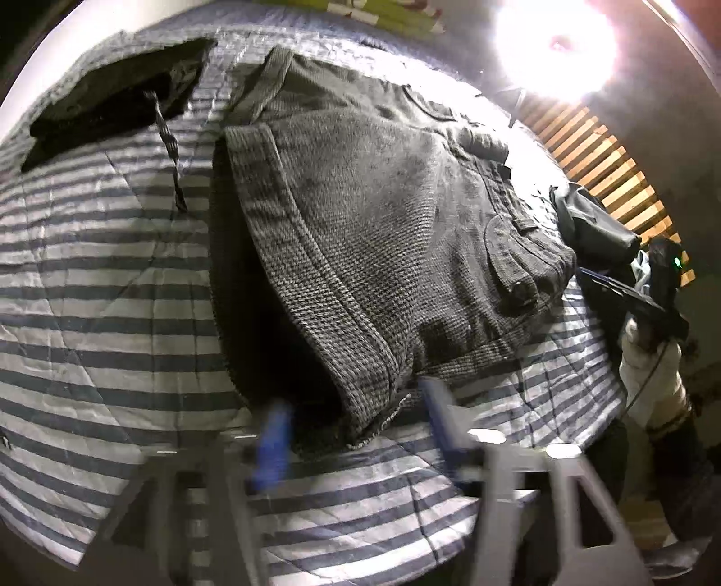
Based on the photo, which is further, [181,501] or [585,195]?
[585,195]

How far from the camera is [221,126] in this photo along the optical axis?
19.7cm

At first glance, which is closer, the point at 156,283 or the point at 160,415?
the point at 160,415

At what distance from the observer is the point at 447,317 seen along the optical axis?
0.184 metres

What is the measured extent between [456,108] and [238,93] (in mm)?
419

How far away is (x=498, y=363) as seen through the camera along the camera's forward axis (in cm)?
21.9

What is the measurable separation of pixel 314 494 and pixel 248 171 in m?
0.185

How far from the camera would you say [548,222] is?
386 millimetres

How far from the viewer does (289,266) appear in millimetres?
124

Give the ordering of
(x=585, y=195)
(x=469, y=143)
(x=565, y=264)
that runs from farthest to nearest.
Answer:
1. (x=585, y=195)
2. (x=469, y=143)
3. (x=565, y=264)

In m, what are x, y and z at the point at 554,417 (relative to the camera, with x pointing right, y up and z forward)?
(0.202, -0.114, 0.227)

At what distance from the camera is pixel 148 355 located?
12.2 cm

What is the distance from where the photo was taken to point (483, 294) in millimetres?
210

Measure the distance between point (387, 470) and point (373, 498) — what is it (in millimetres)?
20

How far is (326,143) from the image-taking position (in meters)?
0.174

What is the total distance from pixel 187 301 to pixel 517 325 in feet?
0.838

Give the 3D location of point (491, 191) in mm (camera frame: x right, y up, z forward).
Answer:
(163, 148, 302)
